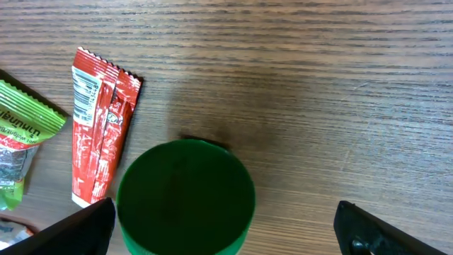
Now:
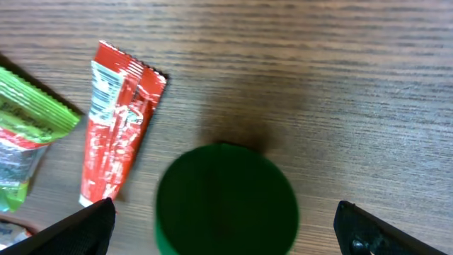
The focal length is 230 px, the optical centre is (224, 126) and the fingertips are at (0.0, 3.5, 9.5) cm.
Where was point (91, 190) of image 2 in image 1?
[81, 188]
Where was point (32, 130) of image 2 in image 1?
[20, 132]
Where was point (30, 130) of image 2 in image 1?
[18, 132]
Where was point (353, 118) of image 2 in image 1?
[318, 115]
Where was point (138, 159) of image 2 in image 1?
[123, 158]
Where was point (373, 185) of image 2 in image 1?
[345, 179]
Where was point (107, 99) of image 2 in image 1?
[88, 101]
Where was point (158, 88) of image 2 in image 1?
[134, 90]
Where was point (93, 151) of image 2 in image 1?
[79, 151]
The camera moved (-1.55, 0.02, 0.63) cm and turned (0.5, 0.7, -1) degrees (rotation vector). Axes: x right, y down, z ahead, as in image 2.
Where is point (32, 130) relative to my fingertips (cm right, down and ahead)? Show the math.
Match in image 1: (20, 132)
Lens distortion: small, but the shift is too small to rely on once the turn is undone
Estimated depth: about 12.9 cm
Right of the camera = (x - centre x) * depth / focal length = (32 - 224) * 12.9 / 230 = -10.8 cm
Down from the camera = (y - centre y) * depth / focal length = (130 - 126) * 12.9 / 230 = 0.2 cm
Offset = (right, down, depth) - fingertips = (-10.8, 0.2, 12.9) - (0.0, 3.5, 9.5) = (-10.8, -3.3, 3.4) cm
If I closed now, would that point be between the fingertips? no
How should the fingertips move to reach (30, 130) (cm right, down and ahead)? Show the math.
Match in image 1: (18, 132)
Lens distortion: small, but the shift is too small to rely on once the turn is undone
Estimated depth: about 12.9 cm
Right of the camera = (x - centre x) * depth / focal length = (30 - 224) * 12.9 / 230 = -10.9 cm
Down from the camera = (y - centre y) * depth / focal length = (130 - 126) * 12.9 / 230 = 0.2 cm
Offset = (right, down, depth) - fingertips = (-10.9, 0.2, 12.9) - (0.0, 3.5, 9.5) = (-10.9, -3.3, 3.4) cm
If I closed now, would that point be between the fingertips? no
